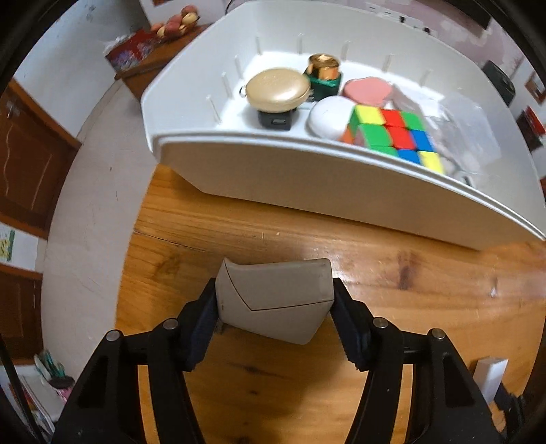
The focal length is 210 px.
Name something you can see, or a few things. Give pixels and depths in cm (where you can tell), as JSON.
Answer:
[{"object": "gold case", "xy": [278, 91]}, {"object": "white bin", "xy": [273, 178]}, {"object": "beige box", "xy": [275, 301], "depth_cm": 9.4}, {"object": "worktop", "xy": [392, 260], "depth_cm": 13.3}, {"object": "puzzle cube", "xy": [392, 137]}]

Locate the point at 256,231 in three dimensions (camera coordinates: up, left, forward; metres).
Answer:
(-0.002, 0.012, 0.145)

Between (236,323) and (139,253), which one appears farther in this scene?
(139,253)

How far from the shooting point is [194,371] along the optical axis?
11.9 centimetres

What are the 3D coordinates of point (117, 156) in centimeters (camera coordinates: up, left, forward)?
(44.9, 98.0, 99.2)

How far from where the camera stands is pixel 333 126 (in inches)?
5.97

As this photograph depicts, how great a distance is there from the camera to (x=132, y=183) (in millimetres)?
918

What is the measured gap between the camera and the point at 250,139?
0.079 metres

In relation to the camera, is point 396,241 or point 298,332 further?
point 396,241

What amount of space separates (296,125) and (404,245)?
0.133 meters

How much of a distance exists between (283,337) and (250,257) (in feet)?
0.199

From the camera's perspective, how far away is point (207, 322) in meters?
0.081

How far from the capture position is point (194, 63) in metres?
0.111

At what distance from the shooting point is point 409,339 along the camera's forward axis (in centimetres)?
6.0

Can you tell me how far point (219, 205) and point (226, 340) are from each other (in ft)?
0.318

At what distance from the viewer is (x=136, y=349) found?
0.188 ft

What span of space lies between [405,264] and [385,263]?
18 millimetres

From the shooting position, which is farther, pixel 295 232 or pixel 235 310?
pixel 295 232
